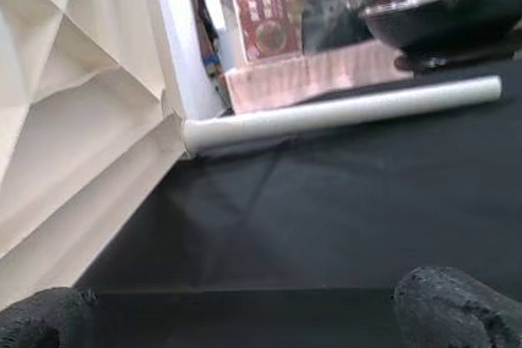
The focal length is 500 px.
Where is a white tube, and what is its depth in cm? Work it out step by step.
Location: (441, 97)
Endpoints: (184, 137), (502, 91)
Span in pixels = √((502 - 184)² + (137 - 91)²) = 321 px
Actual span ≈ 35.2 cm
Distance from the camera = focal length × actual span / span in pixels = 500 × 35.2 / 321 = 54.8 cm
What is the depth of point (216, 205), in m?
0.462
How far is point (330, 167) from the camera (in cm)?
48.4
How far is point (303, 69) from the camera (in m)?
1.319
